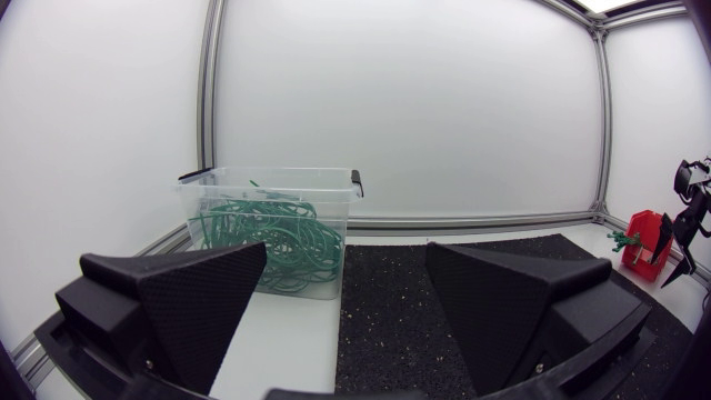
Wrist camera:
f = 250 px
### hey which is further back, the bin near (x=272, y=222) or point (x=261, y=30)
point (x=261, y=30)

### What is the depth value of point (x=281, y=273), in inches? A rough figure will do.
13

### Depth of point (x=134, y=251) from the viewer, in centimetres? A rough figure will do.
34

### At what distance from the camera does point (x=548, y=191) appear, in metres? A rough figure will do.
0.62

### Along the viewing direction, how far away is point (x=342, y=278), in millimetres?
393

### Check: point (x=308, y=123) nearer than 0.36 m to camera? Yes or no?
No.

